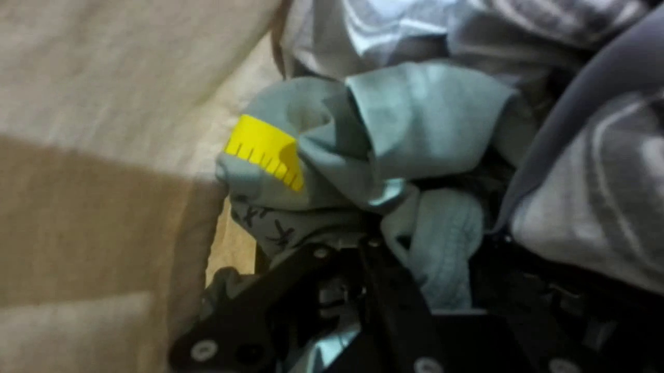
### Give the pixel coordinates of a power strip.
power strip not visible

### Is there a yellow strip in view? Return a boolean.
true

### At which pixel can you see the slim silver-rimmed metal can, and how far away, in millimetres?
not in frame

